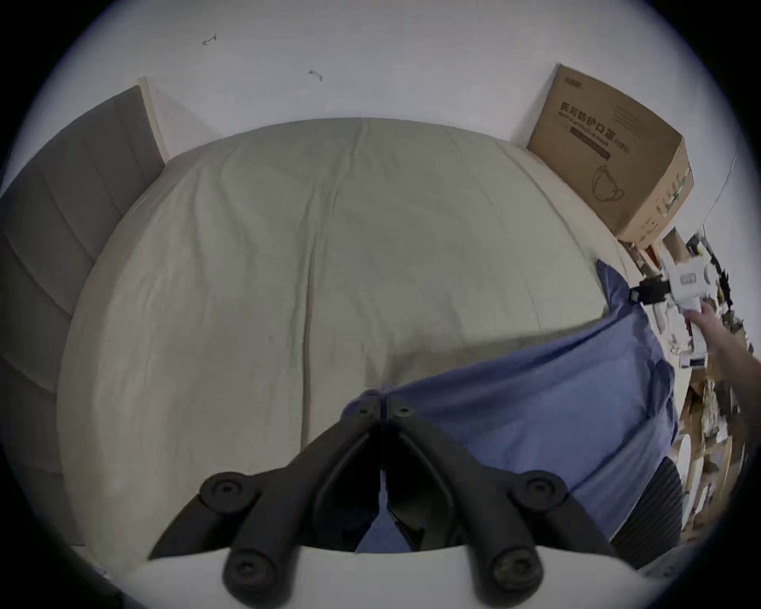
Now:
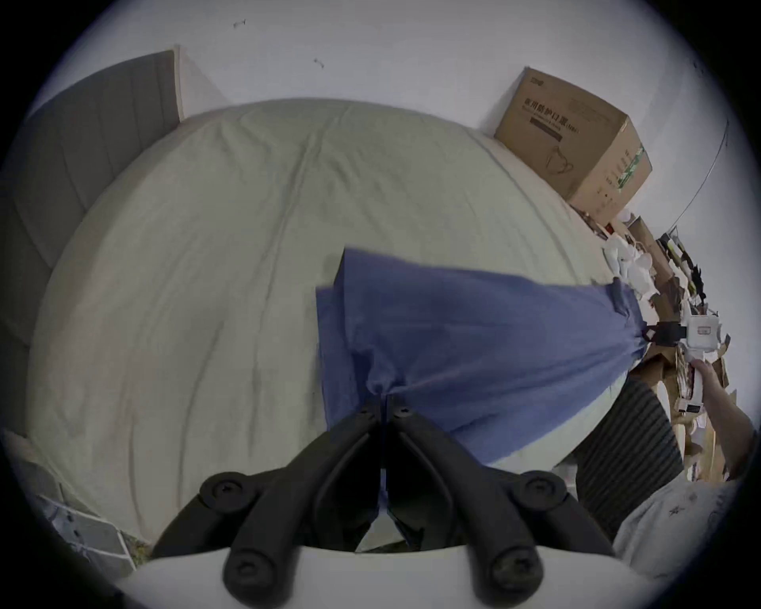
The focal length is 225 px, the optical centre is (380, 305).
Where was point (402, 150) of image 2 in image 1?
[444, 223]
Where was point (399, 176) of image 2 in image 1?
[449, 306]
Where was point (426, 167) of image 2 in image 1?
[481, 263]
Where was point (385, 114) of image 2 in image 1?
[405, 138]
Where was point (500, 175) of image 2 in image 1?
[558, 231]
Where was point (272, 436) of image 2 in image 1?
out of view
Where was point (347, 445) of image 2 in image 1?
on the gripper
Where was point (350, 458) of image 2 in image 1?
on the gripper
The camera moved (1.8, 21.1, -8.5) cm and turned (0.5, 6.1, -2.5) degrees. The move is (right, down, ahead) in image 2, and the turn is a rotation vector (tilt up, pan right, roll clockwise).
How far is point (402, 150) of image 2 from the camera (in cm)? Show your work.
Match in image 1: (444, 223)
Lens distortion: too large to triangulate
Estimated depth: about 39.7 cm
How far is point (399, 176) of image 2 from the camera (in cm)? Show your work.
Match in image 1: (449, 306)
Lens distortion: too large to triangulate
Estimated depth: about 32.2 cm
